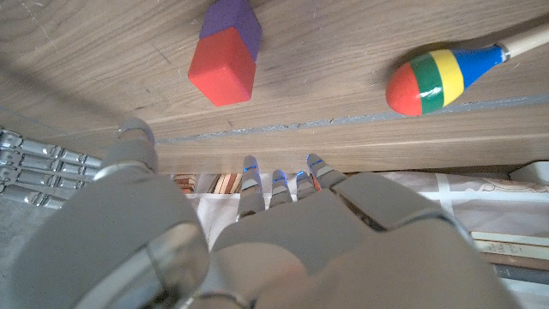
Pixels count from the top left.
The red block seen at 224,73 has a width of 0.054 m.
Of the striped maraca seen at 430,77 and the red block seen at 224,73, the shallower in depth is the red block.
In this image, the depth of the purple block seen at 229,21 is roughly 0.161 m.
